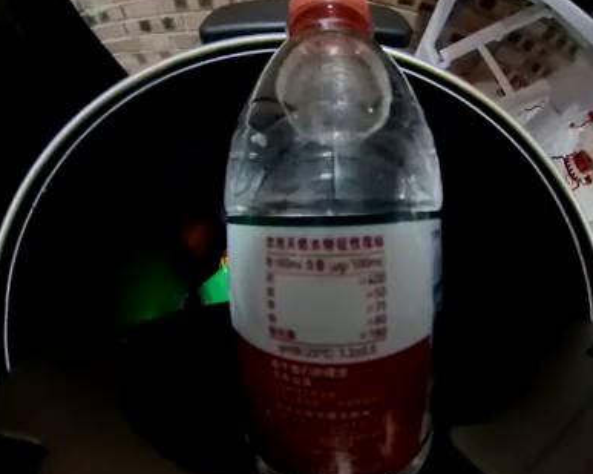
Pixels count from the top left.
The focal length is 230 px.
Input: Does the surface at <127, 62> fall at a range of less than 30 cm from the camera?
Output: No
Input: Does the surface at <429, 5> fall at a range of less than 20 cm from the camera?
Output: No
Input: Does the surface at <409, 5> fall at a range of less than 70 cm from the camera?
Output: Yes
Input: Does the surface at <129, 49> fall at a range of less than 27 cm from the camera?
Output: No
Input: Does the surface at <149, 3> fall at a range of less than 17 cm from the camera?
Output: No
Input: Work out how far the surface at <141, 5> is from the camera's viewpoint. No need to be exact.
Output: About 38 cm
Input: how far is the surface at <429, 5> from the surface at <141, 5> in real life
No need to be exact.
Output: About 77 cm
